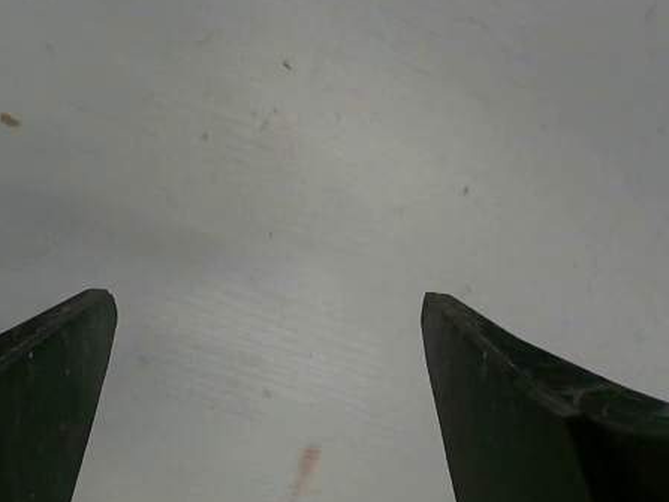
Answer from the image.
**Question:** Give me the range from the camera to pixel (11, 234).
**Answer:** 8.3 inches

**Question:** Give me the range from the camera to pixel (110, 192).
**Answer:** 8.6 inches

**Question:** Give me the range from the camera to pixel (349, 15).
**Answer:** 9.2 inches

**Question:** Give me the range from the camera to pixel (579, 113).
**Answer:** 10.7 inches

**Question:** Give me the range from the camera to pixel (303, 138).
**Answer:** 9.3 inches

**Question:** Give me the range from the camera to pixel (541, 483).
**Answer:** 3.2 inches

